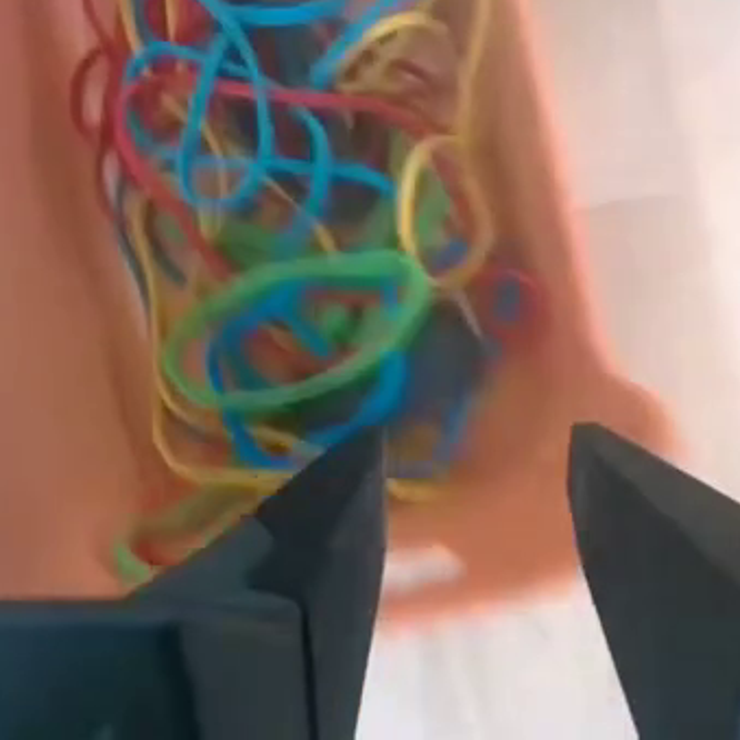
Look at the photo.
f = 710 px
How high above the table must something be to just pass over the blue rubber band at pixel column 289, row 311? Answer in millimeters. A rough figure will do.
24

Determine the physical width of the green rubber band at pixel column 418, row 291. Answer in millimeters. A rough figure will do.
38

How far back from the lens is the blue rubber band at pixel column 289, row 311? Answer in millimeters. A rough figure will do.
193

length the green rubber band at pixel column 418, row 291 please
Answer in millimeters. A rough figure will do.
81

